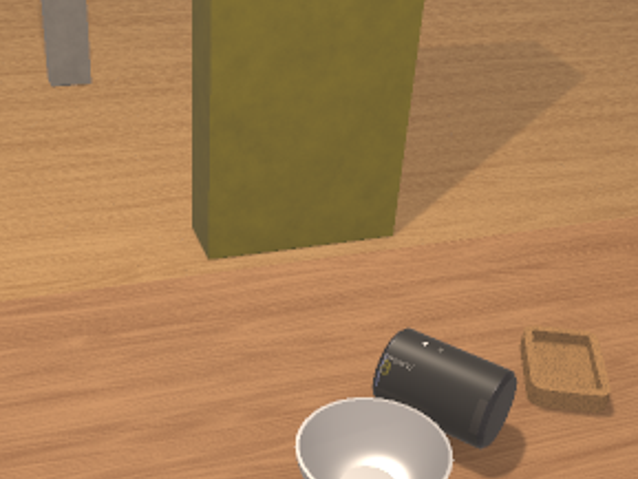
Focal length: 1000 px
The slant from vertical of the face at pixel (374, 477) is 90 degrees.
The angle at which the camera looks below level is 31 degrees.
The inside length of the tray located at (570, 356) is 3 inches.
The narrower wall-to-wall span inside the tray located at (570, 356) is 2 inches.
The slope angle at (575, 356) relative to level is 1 degree.
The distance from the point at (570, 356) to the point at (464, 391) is 8 inches.
